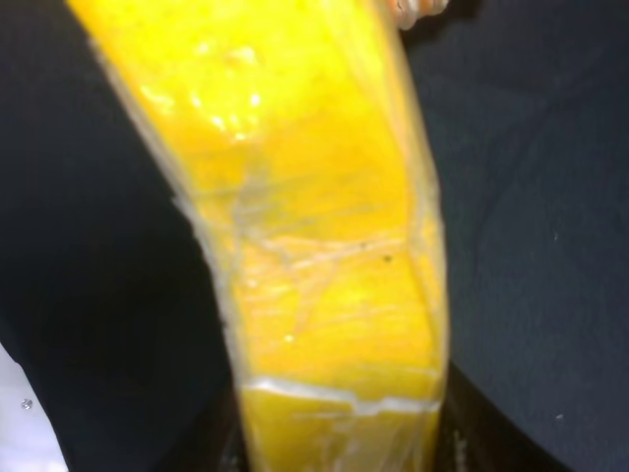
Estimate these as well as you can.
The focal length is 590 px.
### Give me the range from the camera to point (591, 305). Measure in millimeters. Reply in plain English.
Somewhere near 338 mm.

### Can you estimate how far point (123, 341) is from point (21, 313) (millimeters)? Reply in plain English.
That's roughly 55 mm.

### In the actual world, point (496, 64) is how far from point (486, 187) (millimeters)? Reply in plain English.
Looks like 63 mm.

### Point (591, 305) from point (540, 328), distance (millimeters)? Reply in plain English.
They're about 31 mm apart.

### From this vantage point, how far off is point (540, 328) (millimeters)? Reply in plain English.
Looks like 339 mm.

